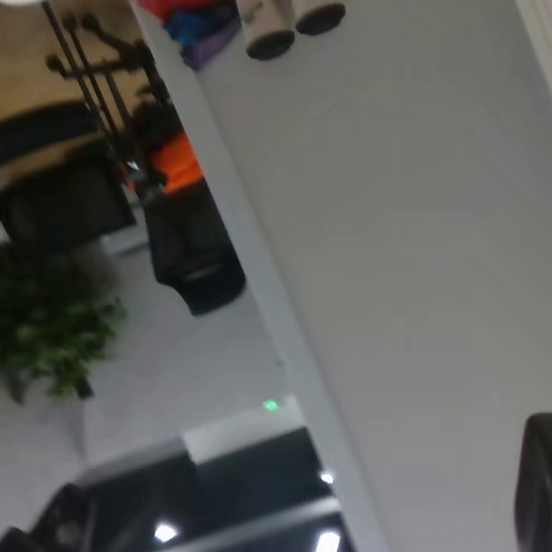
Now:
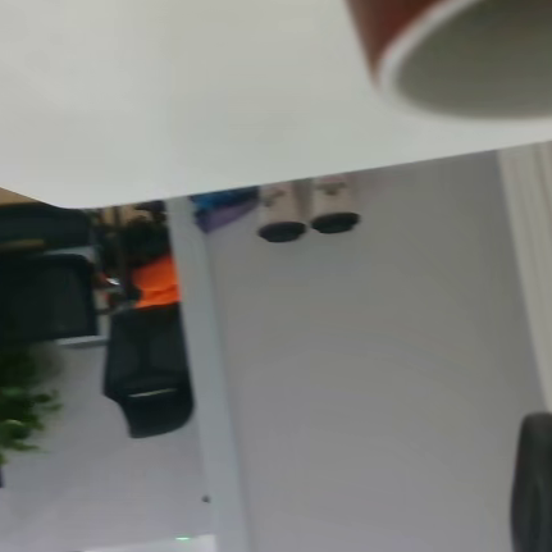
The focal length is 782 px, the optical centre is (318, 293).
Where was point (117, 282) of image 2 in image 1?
[137, 166]
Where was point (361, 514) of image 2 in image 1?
[414, 302]
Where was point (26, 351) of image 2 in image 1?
[78, 268]
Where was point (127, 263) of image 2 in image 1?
[143, 147]
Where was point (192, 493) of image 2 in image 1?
[268, 361]
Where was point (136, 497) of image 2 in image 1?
[218, 377]
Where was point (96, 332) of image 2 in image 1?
[134, 224]
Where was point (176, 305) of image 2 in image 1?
[202, 180]
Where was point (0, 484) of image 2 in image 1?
[91, 393]
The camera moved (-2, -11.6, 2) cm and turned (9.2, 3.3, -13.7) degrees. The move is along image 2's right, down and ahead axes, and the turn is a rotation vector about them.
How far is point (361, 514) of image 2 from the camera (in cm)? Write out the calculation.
Match in image 1: (414, 302)
Lens distortion: small
Without the rotation = (414, 302) rotated by (-9.2, -3.3, 13.7) degrees = (350, 445)
Disparity in y = 445 - 514 = -69 px
Pixels from centre = 445 - 293 = 152 px
Depth = (focal length · move down - pixels from centre · move ahead) / disparity = (782 · (-11.6) - 152 · 2) / (-69) = (-9071.2 - 304) / (-69) = -9375.2 / (-69) = 135.9 cm
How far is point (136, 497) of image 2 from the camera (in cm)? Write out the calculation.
Match in image 1: (218, 377)
Lens distortion: small
Without the rotation = (218, 377) rotated by (-9.2, -3.3, 13.7) degrees = (136, 475)
Disparity in y = 475 - 497 = -22 px
Pixels from centre = 475 - 293 = 182 px
Depth = (focal length · move down - pixels from centre · move ahead) / disparity = (782 · (-11.6) - 182 · 2) / (-22) = (-9071.2 - 364) / (-22) = -9435.2 / (-22) = 428.9 cm
